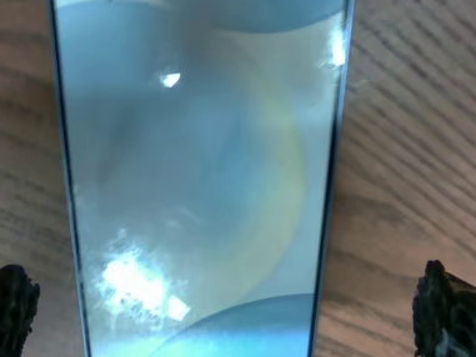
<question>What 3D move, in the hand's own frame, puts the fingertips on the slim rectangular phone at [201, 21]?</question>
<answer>left 0.6 cm, up 5.5 cm, forward 3.6 cm</answer>
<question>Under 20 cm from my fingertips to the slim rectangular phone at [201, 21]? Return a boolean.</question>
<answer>true</answer>
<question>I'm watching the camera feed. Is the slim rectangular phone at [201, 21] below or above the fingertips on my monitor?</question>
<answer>above</answer>
